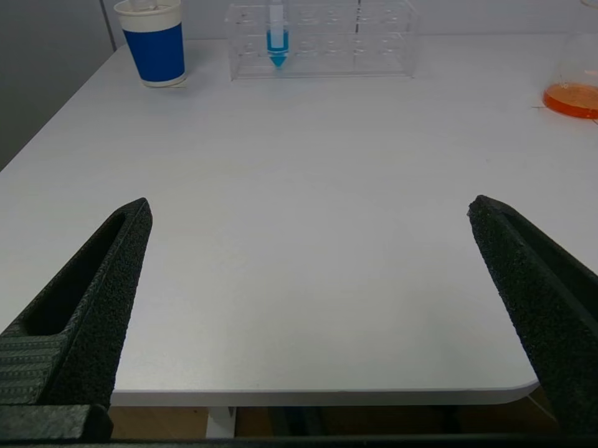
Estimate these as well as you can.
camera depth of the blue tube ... 51.9 centimetres
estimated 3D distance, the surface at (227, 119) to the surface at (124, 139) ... 11.1 centimetres
